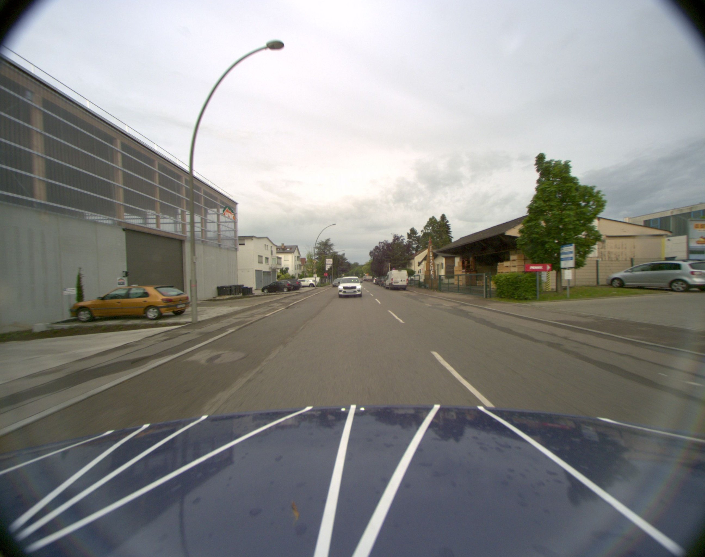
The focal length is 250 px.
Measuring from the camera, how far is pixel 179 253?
23.2 m

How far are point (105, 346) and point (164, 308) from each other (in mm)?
3115

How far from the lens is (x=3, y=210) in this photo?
1126 centimetres

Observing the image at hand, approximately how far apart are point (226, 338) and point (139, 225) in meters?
17.4

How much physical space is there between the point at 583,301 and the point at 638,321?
4733mm

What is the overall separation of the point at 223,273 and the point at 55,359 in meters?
26.5

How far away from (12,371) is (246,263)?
135 ft

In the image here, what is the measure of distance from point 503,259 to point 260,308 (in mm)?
37802

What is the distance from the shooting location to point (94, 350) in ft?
21.3

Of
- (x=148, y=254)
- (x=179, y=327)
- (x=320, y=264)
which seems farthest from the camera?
(x=320, y=264)

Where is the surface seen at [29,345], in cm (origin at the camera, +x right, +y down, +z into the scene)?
(-1072, 213, 819)

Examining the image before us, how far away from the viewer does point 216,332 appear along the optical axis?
8.20 meters

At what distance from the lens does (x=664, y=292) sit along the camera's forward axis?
45.2ft

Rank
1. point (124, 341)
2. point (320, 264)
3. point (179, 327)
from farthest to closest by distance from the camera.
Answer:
point (320, 264) → point (179, 327) → point (124, 341)

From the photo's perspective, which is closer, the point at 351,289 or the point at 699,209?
the point at 351,289

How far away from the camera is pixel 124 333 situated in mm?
8699

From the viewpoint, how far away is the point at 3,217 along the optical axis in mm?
11317

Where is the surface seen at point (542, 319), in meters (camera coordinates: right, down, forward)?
(7.49, 1.52, 9.83)

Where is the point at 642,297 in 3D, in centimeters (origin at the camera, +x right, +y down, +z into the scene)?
(1426, 82, 1224)

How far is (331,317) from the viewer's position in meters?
10.5

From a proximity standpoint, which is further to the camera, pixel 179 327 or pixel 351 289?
pixel 351 289

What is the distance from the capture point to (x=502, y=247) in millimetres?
28295
